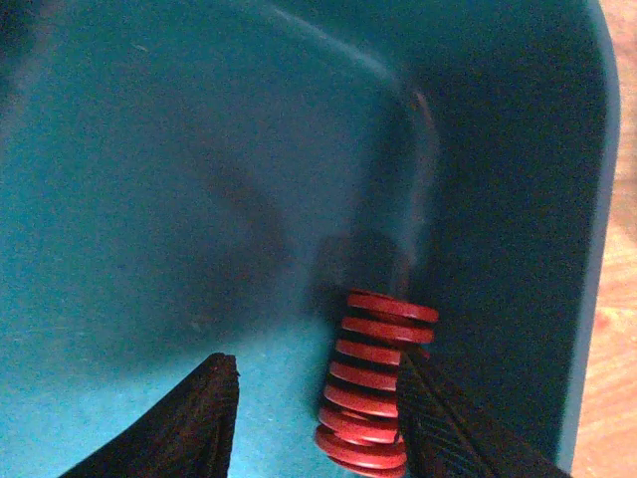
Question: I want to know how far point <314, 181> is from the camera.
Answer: 13.6 cm.

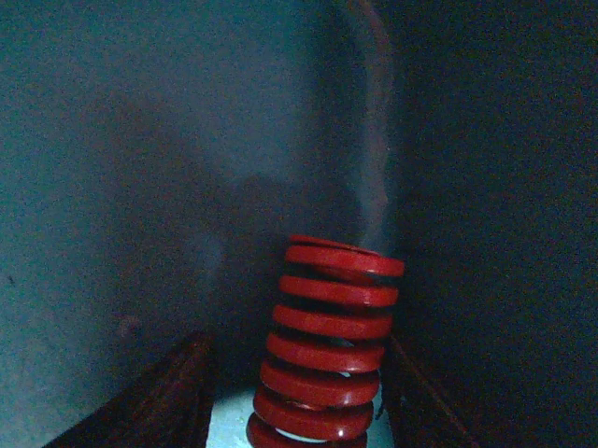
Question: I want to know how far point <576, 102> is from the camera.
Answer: 6.5 cm.

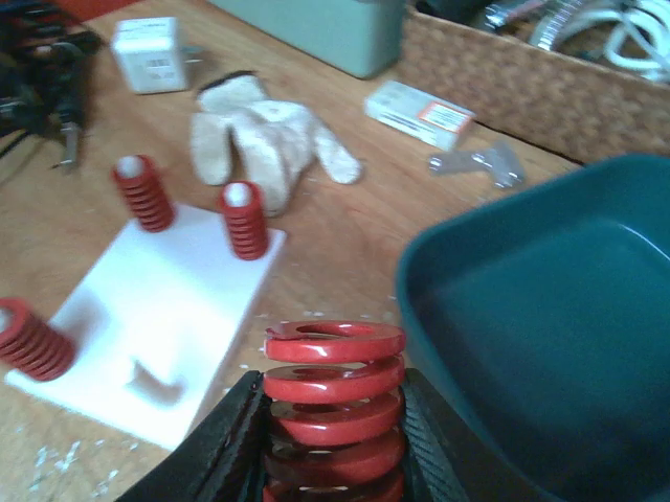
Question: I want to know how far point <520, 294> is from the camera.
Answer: 29.0 cm.

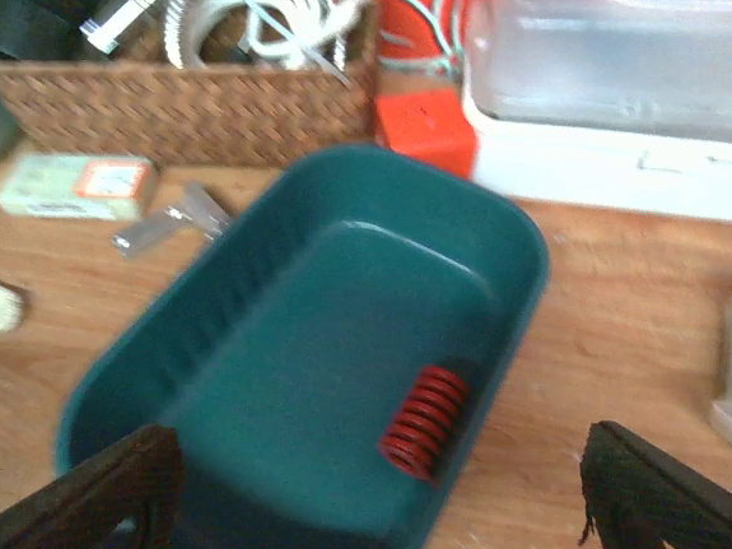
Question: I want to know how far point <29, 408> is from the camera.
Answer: 28.0 cm.

